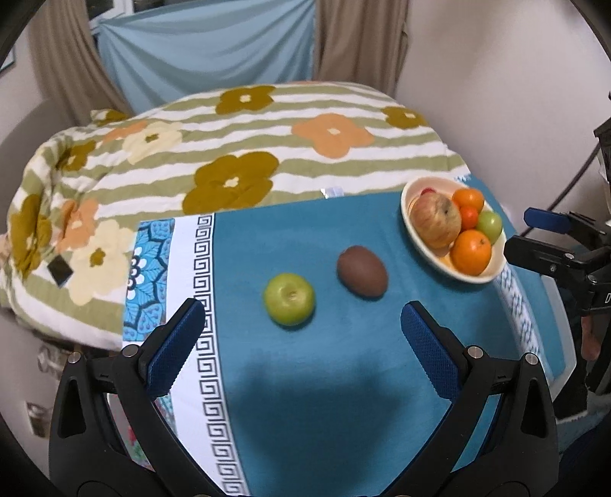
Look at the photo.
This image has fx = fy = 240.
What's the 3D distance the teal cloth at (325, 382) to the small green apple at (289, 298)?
around 98 mm
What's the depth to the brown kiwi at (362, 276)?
around 243 mm
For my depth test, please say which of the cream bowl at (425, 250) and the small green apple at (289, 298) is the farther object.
the cream bowl
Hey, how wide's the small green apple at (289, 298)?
around 49 mm
